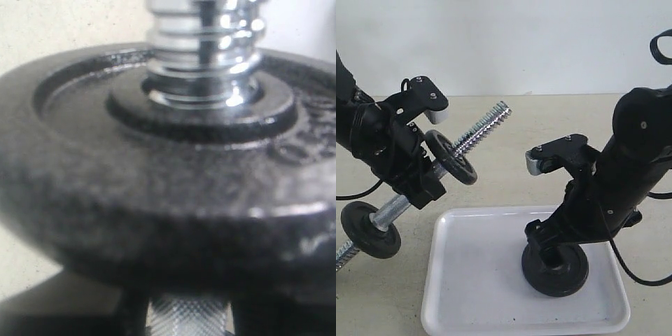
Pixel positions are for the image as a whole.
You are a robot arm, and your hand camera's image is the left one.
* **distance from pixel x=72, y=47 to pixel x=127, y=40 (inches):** 1.4
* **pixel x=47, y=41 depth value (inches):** 8.6
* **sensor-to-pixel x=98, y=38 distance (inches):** 8.5
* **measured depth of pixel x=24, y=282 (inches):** 8.3
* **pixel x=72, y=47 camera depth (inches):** 8.6
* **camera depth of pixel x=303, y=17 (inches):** 8.2
